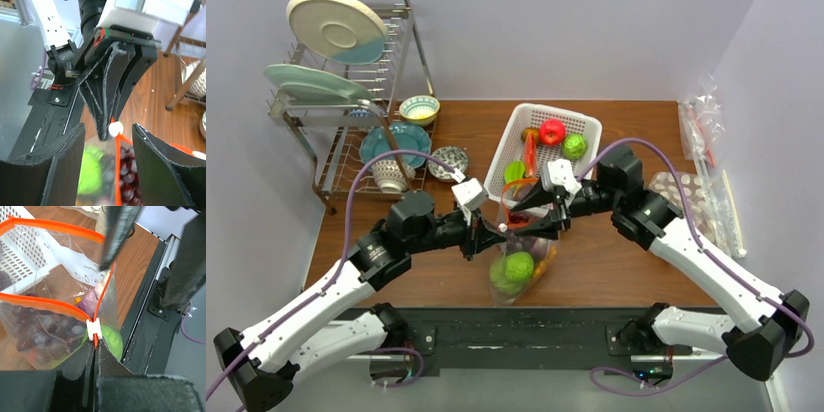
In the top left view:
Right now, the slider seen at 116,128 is 4.5 cm from the gripper tips.
